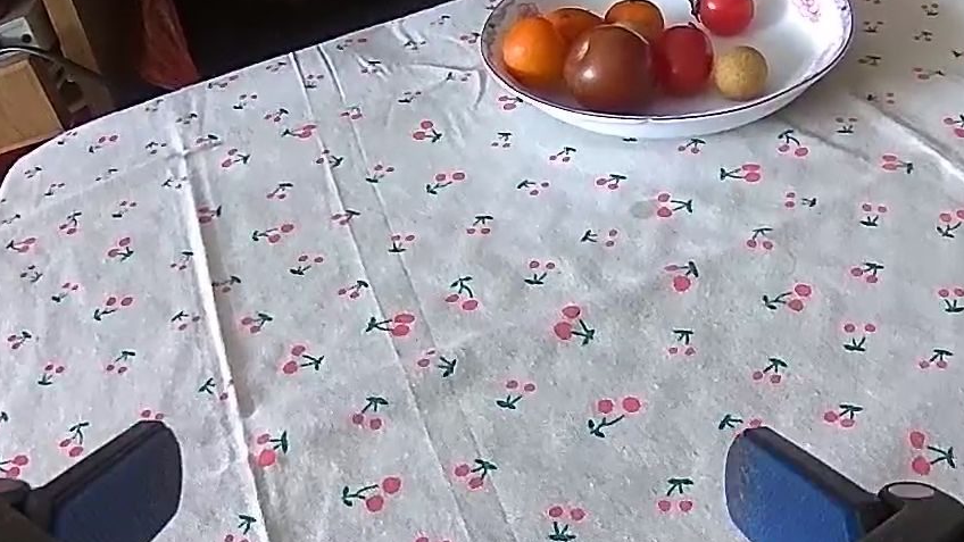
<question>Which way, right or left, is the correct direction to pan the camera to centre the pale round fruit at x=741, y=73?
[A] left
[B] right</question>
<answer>B</answer>
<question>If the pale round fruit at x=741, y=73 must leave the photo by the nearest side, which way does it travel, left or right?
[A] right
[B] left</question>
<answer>A</answer>
